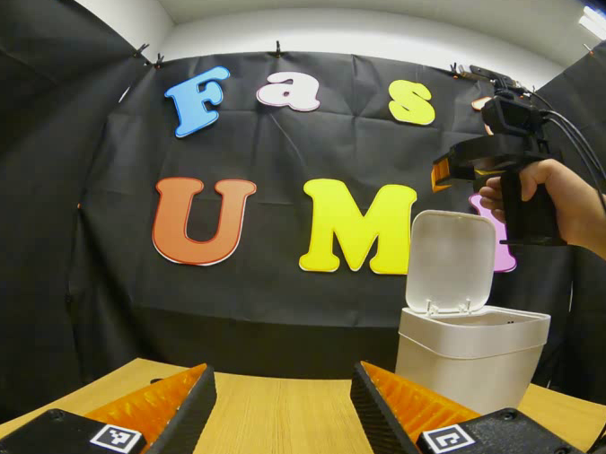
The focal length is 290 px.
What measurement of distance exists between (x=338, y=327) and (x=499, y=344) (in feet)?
1.613

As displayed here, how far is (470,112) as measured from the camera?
2.937ft

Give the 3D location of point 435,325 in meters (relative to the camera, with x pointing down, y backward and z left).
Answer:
(0.130, -0.299, -0.162)

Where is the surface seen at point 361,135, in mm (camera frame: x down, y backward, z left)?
(-336, -863, -187)

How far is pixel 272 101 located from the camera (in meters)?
0.879

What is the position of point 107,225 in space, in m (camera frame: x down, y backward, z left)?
(-0.017, -0.673, 0.549)

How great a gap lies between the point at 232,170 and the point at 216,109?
0.903 ft

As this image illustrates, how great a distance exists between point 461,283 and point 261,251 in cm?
50.2

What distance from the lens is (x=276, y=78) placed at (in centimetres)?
90.4

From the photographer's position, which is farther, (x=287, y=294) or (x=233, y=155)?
(x=233, y=155)

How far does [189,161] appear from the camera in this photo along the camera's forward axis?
81.2cm

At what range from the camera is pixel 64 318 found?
1.774 feet

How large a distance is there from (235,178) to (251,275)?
32.4 centimetres

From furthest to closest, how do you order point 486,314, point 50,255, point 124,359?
point 124,359 → point 50,255 → point 486,314

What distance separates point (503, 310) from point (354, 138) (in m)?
0.692

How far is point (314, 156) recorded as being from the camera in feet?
2.748

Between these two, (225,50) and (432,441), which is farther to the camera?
(225,50)

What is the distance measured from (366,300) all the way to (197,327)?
1.508 ft

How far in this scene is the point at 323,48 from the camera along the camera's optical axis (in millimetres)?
951

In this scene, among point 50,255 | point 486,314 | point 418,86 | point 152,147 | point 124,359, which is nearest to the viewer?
point 486,314

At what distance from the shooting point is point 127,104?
76.9 cm

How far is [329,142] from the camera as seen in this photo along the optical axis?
85.2 centimetres
